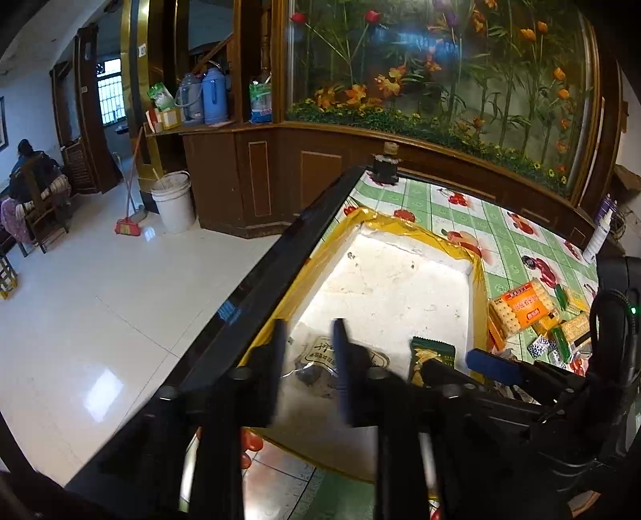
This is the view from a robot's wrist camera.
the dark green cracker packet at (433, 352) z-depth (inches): 8.1
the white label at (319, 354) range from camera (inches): 7.0
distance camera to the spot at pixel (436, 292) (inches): 10.9
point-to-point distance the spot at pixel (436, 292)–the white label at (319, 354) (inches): 7.2
